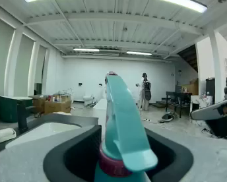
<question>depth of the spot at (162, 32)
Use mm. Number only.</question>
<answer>2823</answer>
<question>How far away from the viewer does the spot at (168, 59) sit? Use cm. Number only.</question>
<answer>496.3</answer>
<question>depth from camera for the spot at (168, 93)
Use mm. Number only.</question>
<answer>4021</answer>
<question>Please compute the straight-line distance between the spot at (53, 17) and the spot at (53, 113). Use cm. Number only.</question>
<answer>274.2</answer>
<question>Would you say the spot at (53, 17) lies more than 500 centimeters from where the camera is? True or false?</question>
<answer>False</answer>
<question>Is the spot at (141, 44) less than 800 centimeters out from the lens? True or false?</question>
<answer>True</answer>
